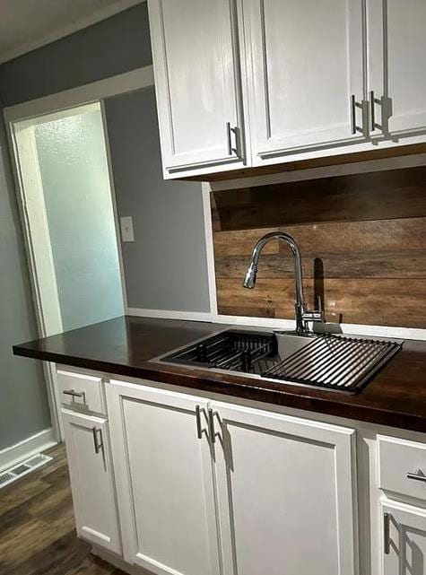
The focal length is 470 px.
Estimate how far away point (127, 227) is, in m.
2.301
